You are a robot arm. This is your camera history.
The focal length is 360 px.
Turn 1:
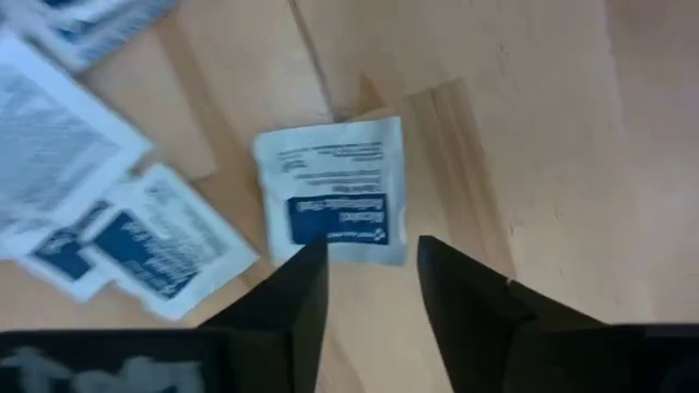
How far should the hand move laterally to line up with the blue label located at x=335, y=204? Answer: About 0.6 inches to the left, I think.
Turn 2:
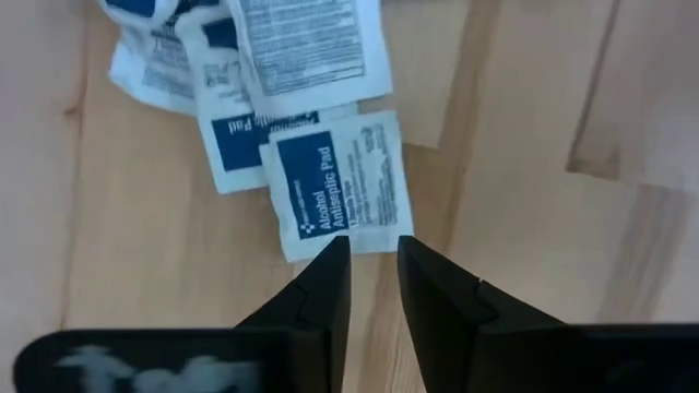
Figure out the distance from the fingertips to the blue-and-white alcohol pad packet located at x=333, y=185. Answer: 1.3 inches.
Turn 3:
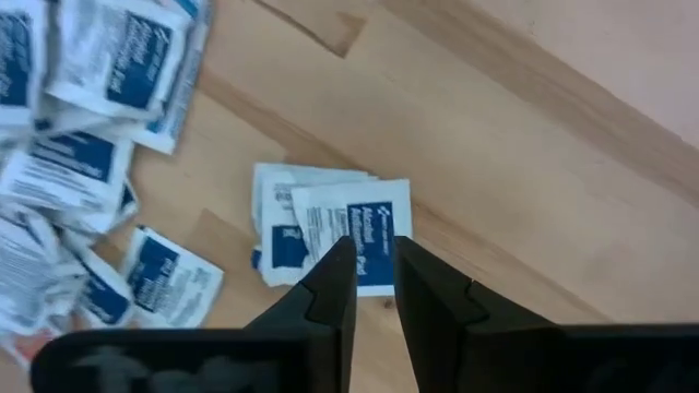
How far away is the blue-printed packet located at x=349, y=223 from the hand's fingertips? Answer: 1.9 inches.
